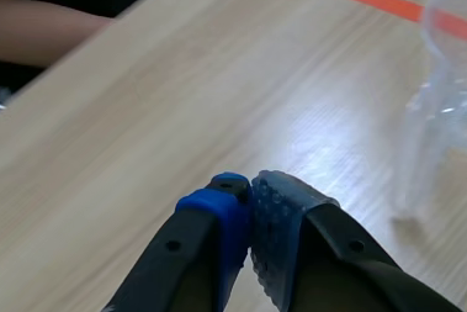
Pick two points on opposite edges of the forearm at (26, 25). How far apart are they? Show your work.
True span ~ 8.1 cm
Edges: (17, 63), (32, 1)
Span in the image = sqrt((32 - 17)**2 + (63 - 1)**2) = 64 px
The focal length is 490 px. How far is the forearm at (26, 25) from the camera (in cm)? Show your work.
Distance from the camera = focal length * true span / span in the image = 490 * 8.1 / 64 = 62.0 cm
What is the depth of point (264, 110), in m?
0.38
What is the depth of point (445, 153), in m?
0.33
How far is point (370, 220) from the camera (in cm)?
31.0
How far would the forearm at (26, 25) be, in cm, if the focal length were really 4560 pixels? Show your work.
Distance from the camera = focal length * true span / span in the image = 4560 * 8.1 / 64 = 577.1 cm
